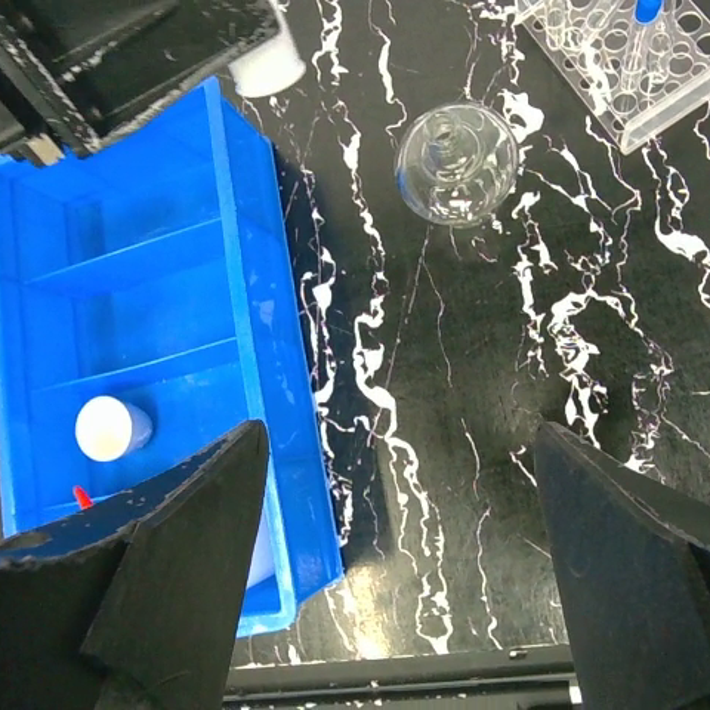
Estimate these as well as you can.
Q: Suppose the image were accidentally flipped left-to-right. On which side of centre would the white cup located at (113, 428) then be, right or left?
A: Right.
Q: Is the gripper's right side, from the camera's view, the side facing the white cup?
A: No.
